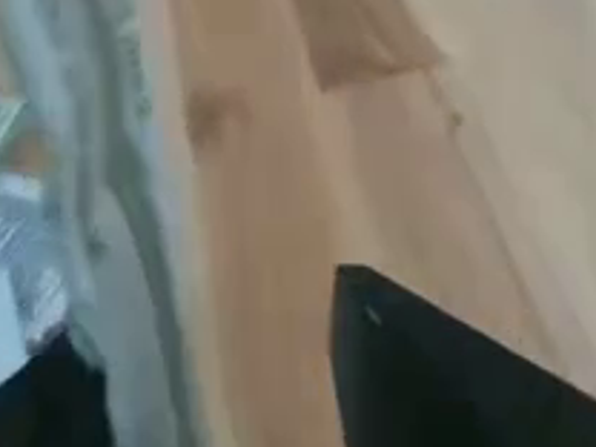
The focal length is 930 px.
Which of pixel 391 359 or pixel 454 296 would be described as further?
pixel 454 296

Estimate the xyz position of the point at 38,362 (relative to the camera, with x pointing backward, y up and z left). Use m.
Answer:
(-0.078, -0.012, 0.022)

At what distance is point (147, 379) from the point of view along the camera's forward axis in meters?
0.079

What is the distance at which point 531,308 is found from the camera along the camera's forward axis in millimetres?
236

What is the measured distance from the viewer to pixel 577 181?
257 millimetres

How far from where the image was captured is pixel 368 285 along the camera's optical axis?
102 mm

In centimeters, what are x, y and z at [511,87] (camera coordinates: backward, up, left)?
(-28.1, 4.1, -6.2)

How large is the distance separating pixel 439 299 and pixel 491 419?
170mm

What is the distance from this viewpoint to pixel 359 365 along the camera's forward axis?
9.7cm

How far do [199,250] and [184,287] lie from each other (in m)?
0.012

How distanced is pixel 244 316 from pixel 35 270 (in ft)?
0.212

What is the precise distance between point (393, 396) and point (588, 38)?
0.747ft

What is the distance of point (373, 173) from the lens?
0.880ft

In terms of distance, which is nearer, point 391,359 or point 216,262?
point 391,359

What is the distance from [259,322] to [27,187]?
9.2 cm

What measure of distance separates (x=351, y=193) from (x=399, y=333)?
177mm

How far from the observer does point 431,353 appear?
0.084 meters

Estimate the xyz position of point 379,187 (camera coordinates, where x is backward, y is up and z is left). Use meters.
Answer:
(-0.265, 0.011, -0.022)

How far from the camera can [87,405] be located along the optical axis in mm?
70

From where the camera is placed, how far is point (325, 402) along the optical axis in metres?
0.228
